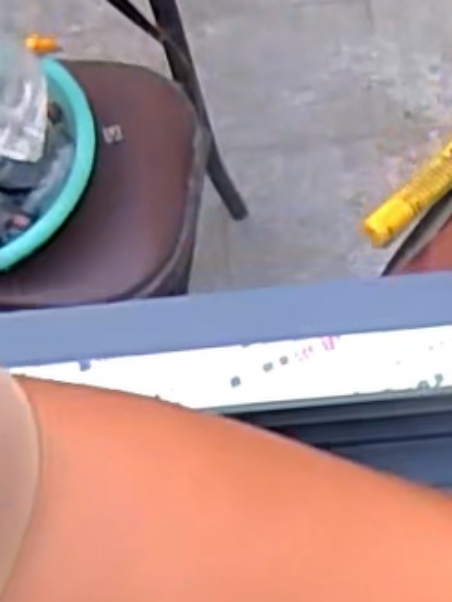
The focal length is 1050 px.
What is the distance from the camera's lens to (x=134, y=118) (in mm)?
1299

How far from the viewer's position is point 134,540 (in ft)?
1.027

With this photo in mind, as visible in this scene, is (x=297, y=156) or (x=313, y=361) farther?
(x=297, y=156)

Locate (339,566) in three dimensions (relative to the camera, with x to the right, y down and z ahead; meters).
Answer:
(0.036, 0.085, 0.336)

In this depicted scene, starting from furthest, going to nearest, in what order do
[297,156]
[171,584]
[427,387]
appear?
[297,156], [427,387], [171,584]

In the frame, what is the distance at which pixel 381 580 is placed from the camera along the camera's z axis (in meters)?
0.337

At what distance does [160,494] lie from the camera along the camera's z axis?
321mm

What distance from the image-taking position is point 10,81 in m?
1.146

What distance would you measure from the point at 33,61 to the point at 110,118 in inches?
5.84

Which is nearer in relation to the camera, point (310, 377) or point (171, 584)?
point (171, 584)

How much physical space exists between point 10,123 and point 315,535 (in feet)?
2.866

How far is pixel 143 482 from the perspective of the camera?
12.64 inches

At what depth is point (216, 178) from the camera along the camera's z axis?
1.608 meters

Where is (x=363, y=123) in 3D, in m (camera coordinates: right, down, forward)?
(0.237, -0.306, 1.803)

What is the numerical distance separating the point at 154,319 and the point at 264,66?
1.470 m

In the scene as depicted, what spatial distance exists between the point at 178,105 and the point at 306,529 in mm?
1053

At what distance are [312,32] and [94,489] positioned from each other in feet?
5.291

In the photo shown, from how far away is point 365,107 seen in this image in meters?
1.809

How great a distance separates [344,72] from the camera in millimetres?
1818

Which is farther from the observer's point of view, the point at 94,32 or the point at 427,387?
the point at 94,32

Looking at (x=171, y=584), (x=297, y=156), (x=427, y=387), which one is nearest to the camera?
(x=171, y=584)

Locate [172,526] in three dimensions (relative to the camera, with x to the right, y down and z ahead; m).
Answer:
(-0.016, 0.068, 0.319)

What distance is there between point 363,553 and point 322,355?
0.093 meters
